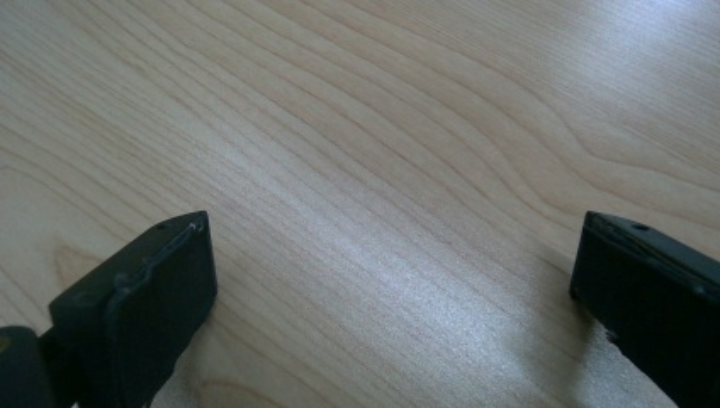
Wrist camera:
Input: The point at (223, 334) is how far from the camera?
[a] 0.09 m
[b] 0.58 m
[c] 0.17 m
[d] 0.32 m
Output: a
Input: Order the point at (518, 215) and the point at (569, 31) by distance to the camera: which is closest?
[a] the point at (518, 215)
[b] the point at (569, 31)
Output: a
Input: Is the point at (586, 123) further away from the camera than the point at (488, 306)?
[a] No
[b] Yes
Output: b
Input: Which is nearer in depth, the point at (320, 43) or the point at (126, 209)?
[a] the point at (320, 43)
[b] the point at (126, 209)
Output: b
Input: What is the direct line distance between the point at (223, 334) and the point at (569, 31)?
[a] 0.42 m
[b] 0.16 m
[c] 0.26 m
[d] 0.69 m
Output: b
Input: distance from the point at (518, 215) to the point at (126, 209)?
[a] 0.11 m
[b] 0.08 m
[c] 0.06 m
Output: a
